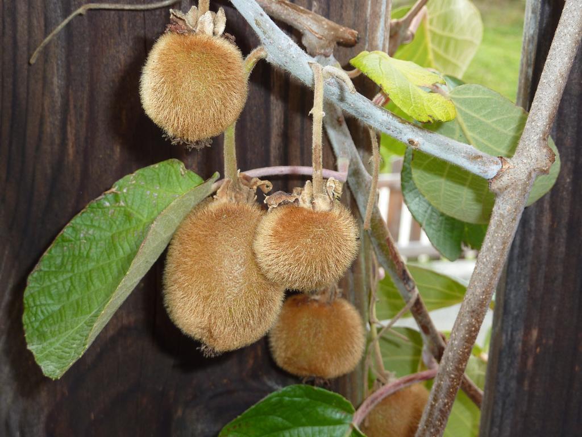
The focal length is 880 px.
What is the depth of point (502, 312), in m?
0.463
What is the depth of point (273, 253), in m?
0.347
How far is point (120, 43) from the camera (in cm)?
40.3
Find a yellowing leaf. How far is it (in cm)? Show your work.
Position in the image: (407, 86)
Edge pixels: (359, 53), (453, 118)
Apparent size = √((453 - 359)² + (118 - 53)²) = 114 px
True size ≈ 4.9 cm
Depth = focal length · true size / apparent size = 880 · 4.9 / 114 = 37.8 cm
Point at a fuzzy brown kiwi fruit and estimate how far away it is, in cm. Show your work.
Position in the image: (308, 224)
Edge pixels: (299, 289), (320, 67)
Apparent size = √((320 - 299)² + (289 - 67)²) = 223 px
True size ≈ 8.8 cm
Depth = focal length · true size / apparent size = 880 · 8.8 / 223 = 34.7 cm
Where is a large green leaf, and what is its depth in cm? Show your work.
Position in the image: (103, 259)
Edge pixels: (31, 350), (182, 163)
Apparent size = √((182 - 31)² + (350 - 163)²) = 240 px
True size ≈ 10.5 cm
Depth = focal length · true size / apparent size = 880 · 10.5 / 240 = 38.5 cm
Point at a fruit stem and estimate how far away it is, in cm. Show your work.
Position in the image: (232, 128)
Edge pixels: (226, 177), (258, 46)
Apparent size = √((258 - 226)² + (177 - 46)²) = 135 px
True size ≈ 5.7 cm
Depth = focal length · true size / apparent size = 880 · 5.7 / 135 = 37.2 cm
